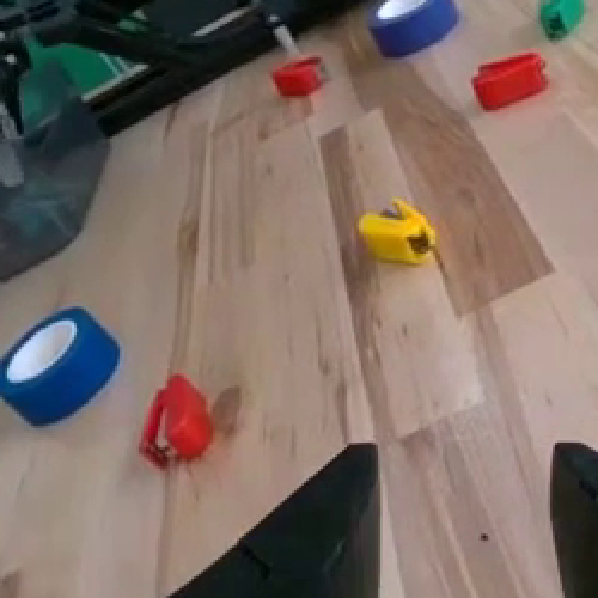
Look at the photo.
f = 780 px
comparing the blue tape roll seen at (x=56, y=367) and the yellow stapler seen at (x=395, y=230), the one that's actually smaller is the yellow stapler.
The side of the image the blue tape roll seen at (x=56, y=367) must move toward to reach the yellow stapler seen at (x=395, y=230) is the right.
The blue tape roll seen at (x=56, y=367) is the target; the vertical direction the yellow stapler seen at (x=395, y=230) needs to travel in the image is down.
